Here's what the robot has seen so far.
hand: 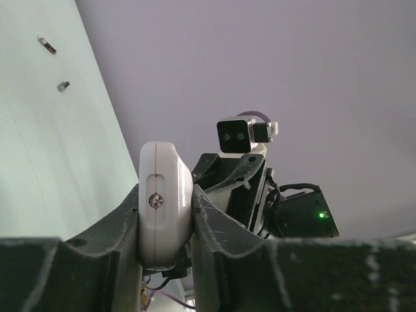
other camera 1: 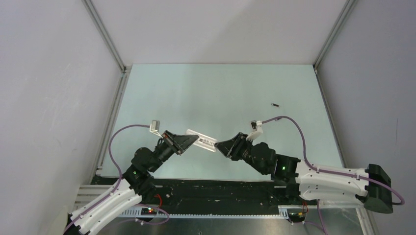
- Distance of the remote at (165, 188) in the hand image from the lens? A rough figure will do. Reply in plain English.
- The remote at (165, 188) in the hand image sits 106 mm from the camera.
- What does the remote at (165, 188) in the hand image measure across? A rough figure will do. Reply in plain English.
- Side to side, the width of the remote at (165, 188) in the hand image is about 22 mm.
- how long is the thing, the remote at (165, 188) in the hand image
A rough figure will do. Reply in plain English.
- The physical length of the remote at (165, 188) in the hand image comes to roughly 48 mm.
